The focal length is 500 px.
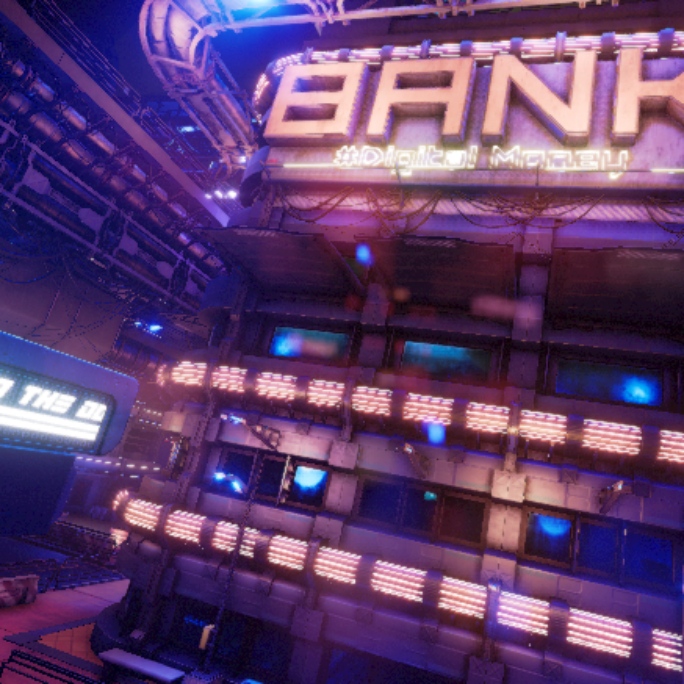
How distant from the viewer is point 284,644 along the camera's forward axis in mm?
15337

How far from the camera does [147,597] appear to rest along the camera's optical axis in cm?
1622

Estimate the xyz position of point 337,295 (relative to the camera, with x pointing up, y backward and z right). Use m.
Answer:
(1.63, -17.33, -0.09)

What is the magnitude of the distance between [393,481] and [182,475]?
696 cm

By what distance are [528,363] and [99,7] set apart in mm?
75450

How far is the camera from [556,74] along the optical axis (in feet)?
53.7

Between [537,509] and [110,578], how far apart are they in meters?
22.2

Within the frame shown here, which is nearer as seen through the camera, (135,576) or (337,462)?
(337,462)

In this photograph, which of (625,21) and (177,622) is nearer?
(177,622)

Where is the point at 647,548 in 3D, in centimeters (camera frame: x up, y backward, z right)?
(-558, -1283, 825)

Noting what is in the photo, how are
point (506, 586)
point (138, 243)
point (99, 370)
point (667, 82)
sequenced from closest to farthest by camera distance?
point (99, 370) → point (506, 586) → point (667, 82) → point (138, 243)

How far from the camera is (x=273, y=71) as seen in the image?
2178 centimetres

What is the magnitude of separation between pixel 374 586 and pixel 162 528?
6855 mm

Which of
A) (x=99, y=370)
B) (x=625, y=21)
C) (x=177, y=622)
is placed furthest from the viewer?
(x=625, y=21)

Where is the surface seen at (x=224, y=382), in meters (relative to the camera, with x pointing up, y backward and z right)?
(-1.33, -17.14, -3.79)

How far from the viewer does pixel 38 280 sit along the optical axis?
73.1ft

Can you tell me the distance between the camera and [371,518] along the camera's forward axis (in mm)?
15501

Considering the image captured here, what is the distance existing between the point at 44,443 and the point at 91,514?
42411mm

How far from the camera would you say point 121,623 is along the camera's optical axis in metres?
17.4

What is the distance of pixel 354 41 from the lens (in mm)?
23389

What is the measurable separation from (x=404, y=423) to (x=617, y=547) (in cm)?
667

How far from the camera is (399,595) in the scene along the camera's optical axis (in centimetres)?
1337

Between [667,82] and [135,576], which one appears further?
[135,576]
